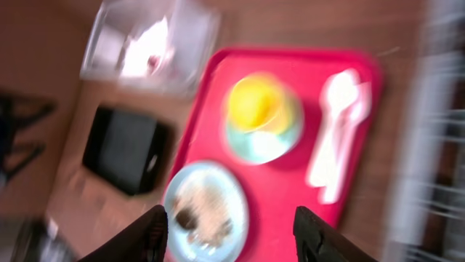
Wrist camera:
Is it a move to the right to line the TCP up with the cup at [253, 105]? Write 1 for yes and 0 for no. 1
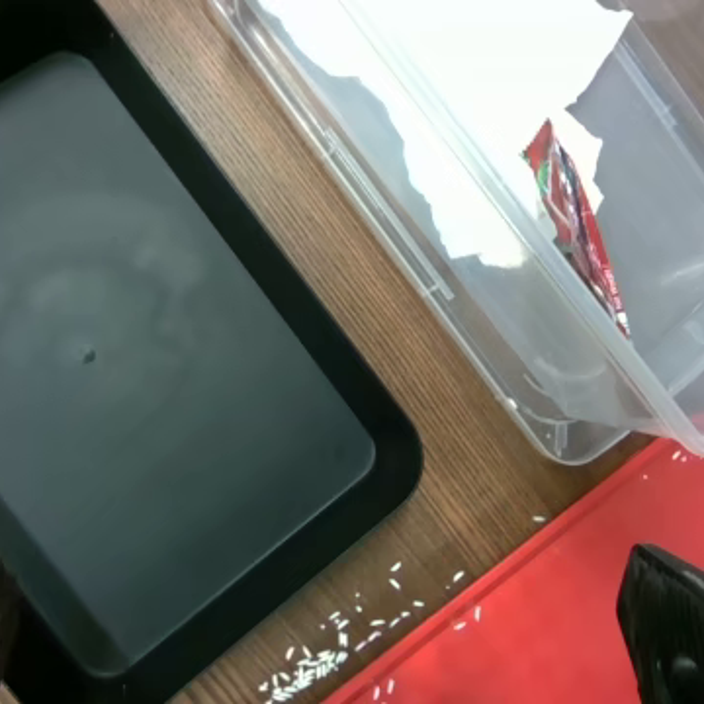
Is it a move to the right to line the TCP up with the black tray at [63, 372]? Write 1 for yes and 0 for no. 0
